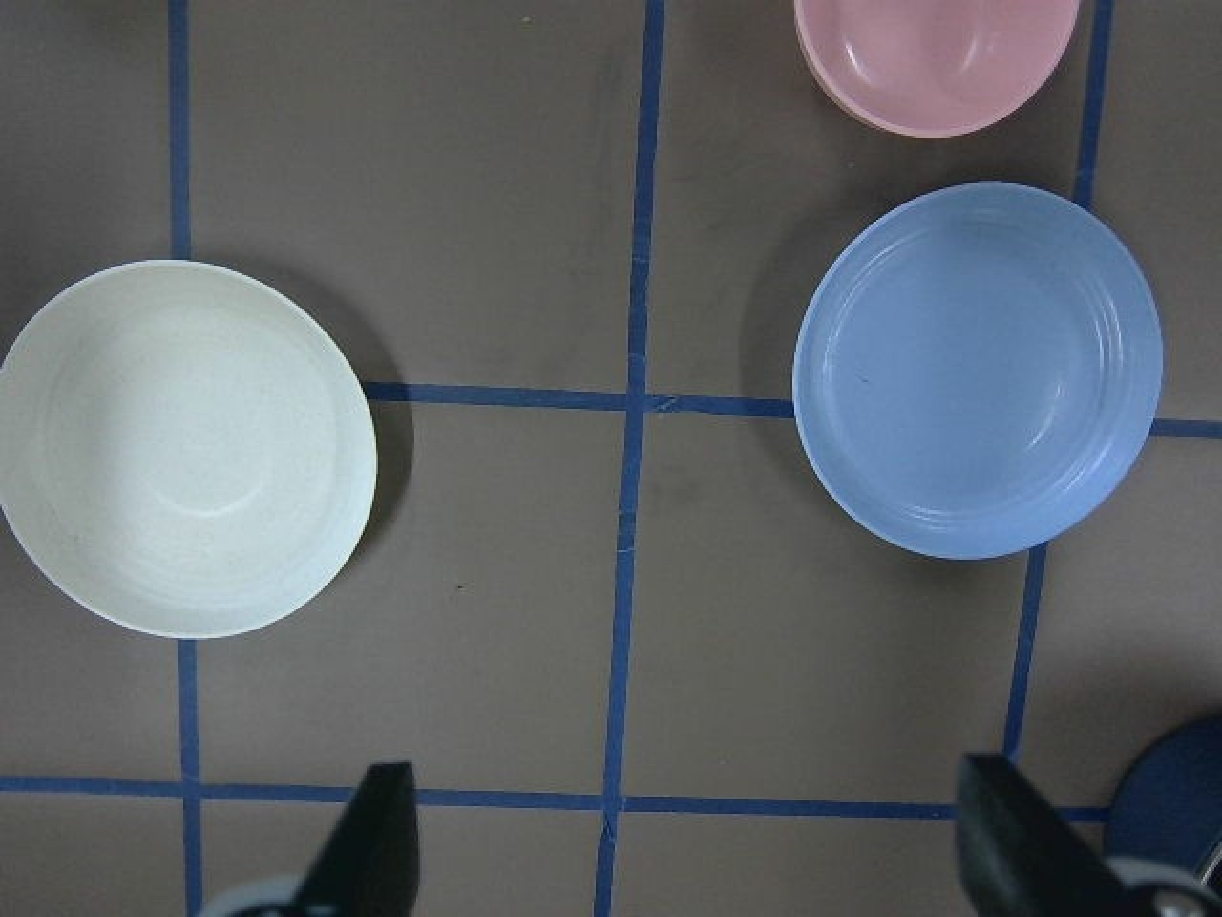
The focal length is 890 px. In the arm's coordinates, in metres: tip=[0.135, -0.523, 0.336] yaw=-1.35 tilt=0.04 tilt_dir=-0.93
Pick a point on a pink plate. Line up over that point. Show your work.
Pink plate: pixel (919, 67)
Spot straight below the gripper: (617, 503)
Error right in the picture ≈ 0.160 m
Error up in the picture ≈ 0.229 m
Picture right, in the arm's axes = (cos(yaw), sin(yaw)) = (cos(-1.35), sin(-1.35)) = (0.219, -0.976)
Picture up, in the arm's axes = (-sin(yaw), cos(yaw)) = (0.976, 0.219)
Move = error right * picture right + error up * picture up = 0.160 * (0.219, -0.976) + 0.229 * (0.976, 0.219) = (0.259, -0.106) m
New position = tip + move = (0.135, -0.523) + (0.259, -0.106) = (0.394, -0.629) m
Length of the move = sqrt(0.259^2 + (-0.106)^2) = 0.280 m
Lined up already (within 0.02 m)? 0.280 >= 0.02, so no
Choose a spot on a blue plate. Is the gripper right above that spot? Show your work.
Blue plate: pixel (978, 363)
Spot straight below the gripper: (617, 503)
Error right in the picture ≈ 0.201 m
Error up in the picture ≈ 0.075 m
Picture right, in the arm's axes = (cos(yaw), sin(yaw)) = (cos(-1.35), sin(-1.35)) = (0.219, -0.976)
Picture up, in the arm's axes = (-sin(yaw), cos(yaw)) = (0.976, 0.219)
Move = error right * picture right + error up * picture up = 0.201 * (0.219, -0.976) + 0.075 * (0.976, 0.219) = (0.117, -0.180) m
New position = tip + move = (0.135, -0.523) + (0.117, -0.180) = (0.252, -0.703) m
Length of the move = sqrt(0.117^2 + (-0.180)^2) = 0.215 m
Lined up (within 0.02 m)? 0.215 >= 0.02, so no
